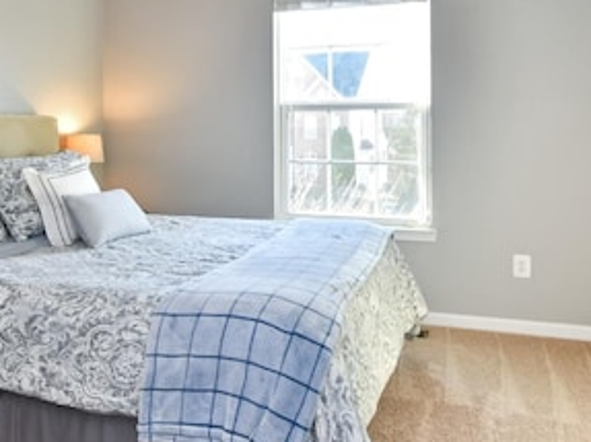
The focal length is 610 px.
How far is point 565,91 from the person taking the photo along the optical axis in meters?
3.55

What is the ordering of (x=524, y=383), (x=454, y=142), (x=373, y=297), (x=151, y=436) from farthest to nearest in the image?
(x=454, y=142) → (x=524, y=383) → (x=373, y=297) → (x=151, y=436)

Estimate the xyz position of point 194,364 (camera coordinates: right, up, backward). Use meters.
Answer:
(-0.29, -0.40, -1.78)

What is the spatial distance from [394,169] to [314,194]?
57 centimetres

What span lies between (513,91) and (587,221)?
2.81 ft

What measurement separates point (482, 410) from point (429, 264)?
1184mm

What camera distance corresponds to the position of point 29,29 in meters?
3.67

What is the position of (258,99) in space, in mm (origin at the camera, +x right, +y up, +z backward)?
(-260, 849, -4106)

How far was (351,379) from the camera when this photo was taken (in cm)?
185

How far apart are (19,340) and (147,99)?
2696 millimetres

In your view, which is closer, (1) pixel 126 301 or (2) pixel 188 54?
(1) pixel 126 301

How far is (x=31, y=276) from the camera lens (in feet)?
7.00

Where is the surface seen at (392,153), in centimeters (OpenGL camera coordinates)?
(61, 45, -389)

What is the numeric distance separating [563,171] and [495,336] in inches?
41.1

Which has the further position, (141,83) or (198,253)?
(141,83)

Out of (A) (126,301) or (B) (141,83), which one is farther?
(B) (141,83)

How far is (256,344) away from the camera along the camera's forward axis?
68.2 inches

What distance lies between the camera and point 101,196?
2.87 metres

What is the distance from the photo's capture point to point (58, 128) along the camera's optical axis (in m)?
3.98

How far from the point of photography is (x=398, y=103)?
3811mm

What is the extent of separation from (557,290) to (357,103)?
64.1 inches

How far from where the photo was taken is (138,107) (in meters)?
4.39

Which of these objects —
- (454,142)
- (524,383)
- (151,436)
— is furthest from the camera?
(454,142)
